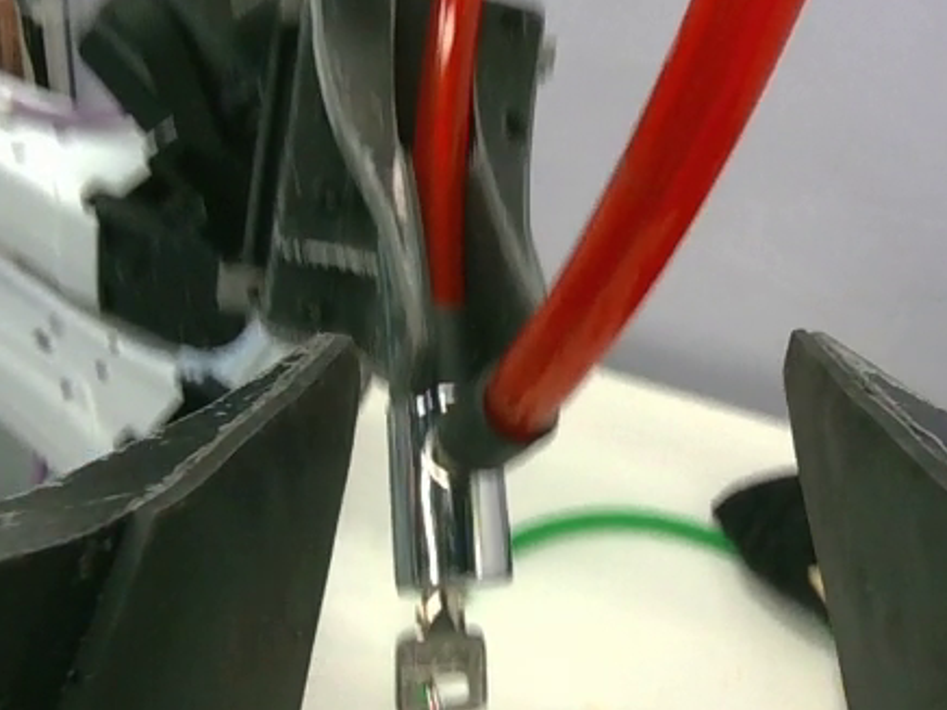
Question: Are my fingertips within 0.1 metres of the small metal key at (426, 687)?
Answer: yes

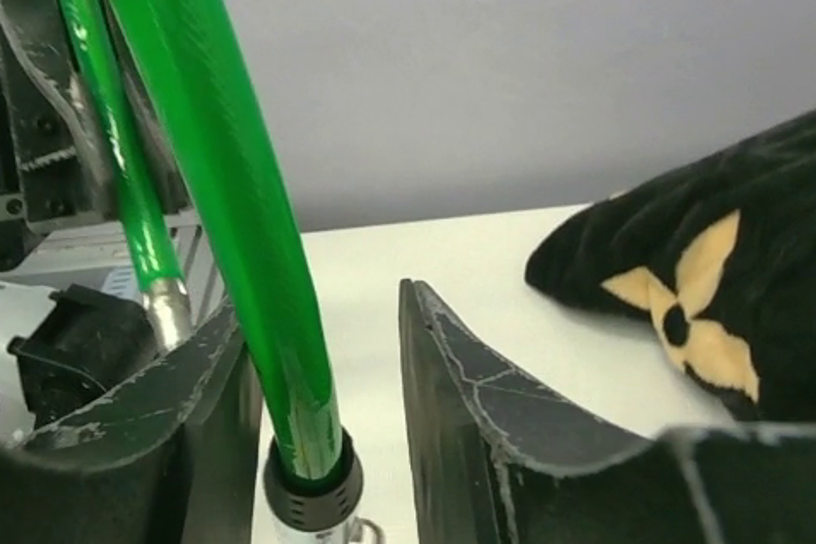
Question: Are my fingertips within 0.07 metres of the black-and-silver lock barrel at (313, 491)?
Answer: yes

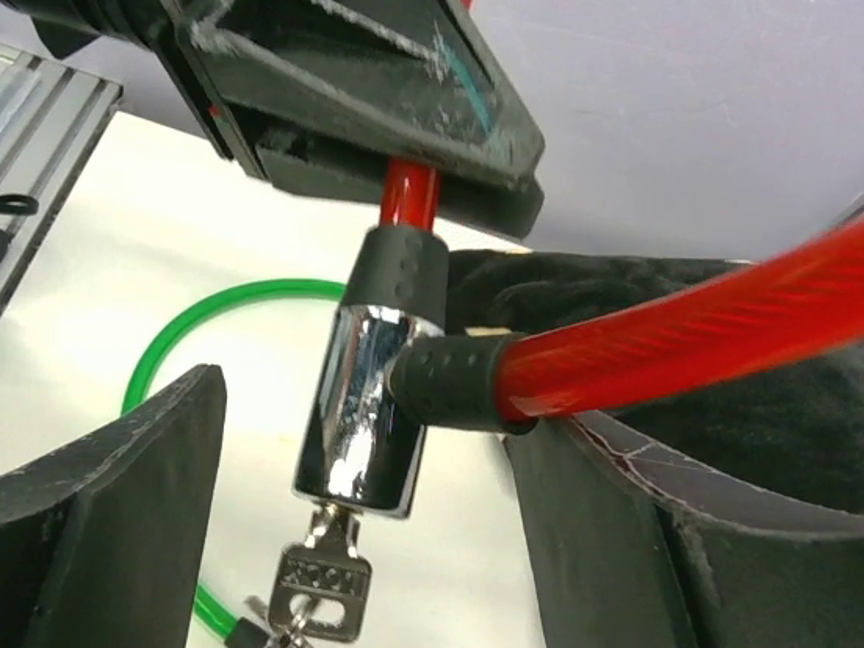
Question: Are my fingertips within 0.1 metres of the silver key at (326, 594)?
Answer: yes

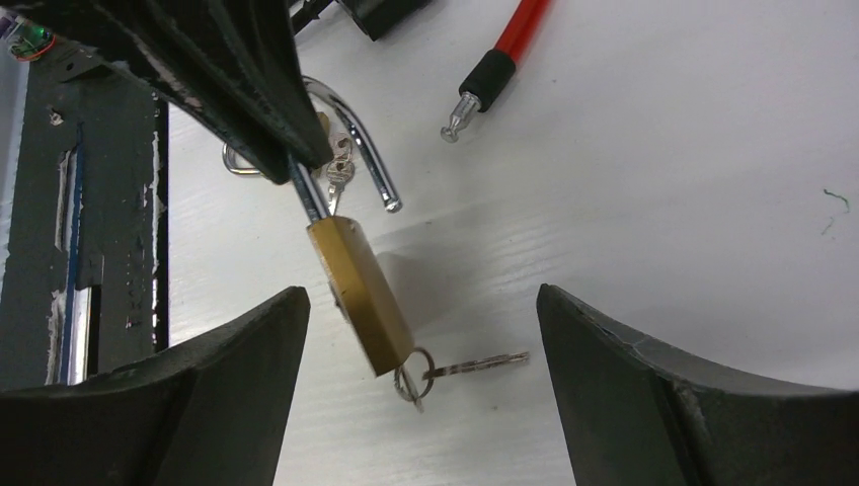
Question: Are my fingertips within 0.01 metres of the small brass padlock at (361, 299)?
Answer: no

